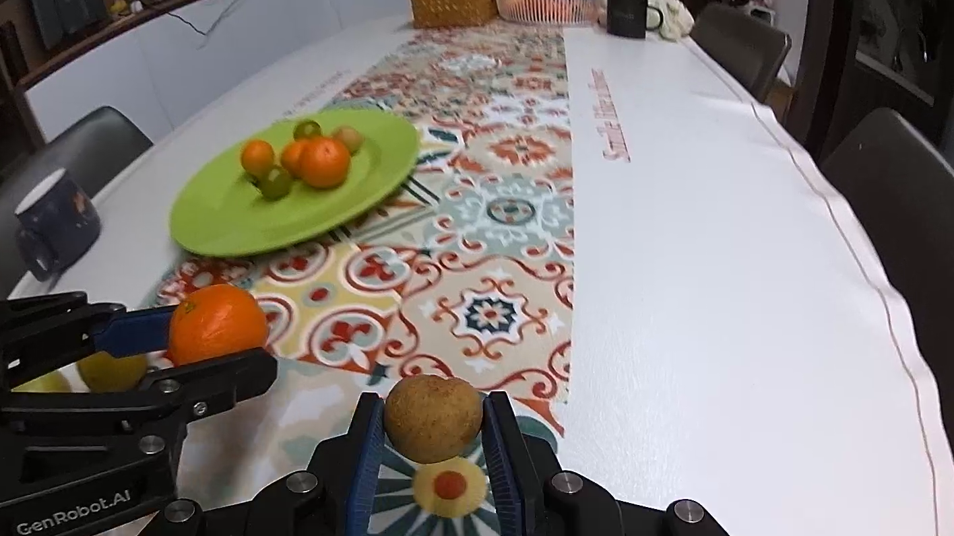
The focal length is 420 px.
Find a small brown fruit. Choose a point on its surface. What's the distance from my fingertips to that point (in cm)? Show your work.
Where the fingertips would meet: at (435, 407), depth ≈ 12.9 cm
Small brown fruit: at (432, 413), depth ≈ 10.7 cm
Forward = object depth - fingertip depth = 10.7 - 12.9 = -2.2 cm
Right of the fingertips ≈ -0.1 cm
Down from the fingertips ≈ -0.5 cm
Total distance = √(forward² + right² + down²) = √((-2.2)² + (-0.1)² + (-0.5)²) = 2.3 cm
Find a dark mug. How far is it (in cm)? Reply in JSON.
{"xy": [626, 9], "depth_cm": 59.3}
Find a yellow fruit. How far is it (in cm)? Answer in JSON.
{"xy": [102, 371], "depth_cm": 17.2}
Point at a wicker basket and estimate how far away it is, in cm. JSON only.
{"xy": [443, 3], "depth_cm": 70.6}
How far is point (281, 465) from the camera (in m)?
0.164
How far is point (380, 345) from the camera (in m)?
0.205
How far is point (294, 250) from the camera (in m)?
0.266
